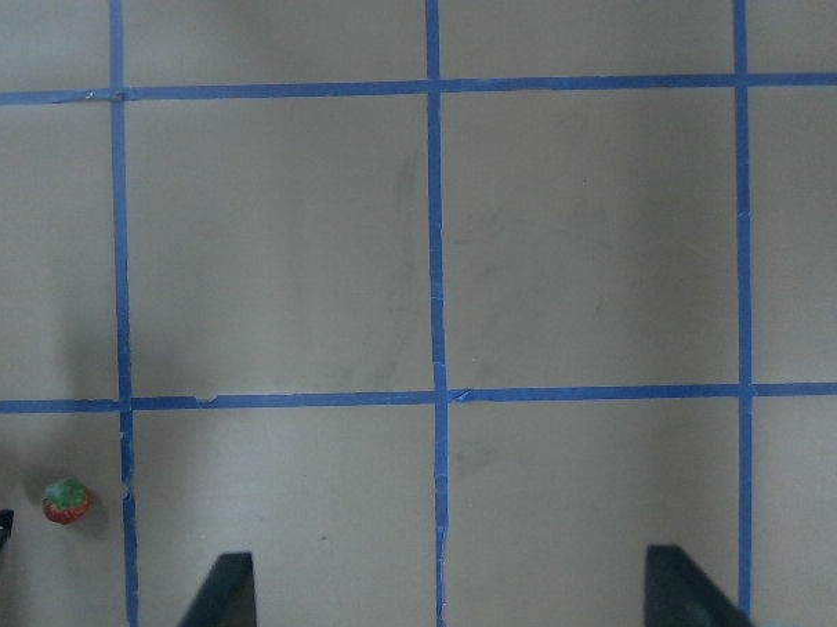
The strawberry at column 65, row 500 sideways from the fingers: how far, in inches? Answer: Left 10.2 in.
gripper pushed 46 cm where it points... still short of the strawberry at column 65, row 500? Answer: No.
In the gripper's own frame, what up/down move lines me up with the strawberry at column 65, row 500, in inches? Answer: Down 3.8 in.
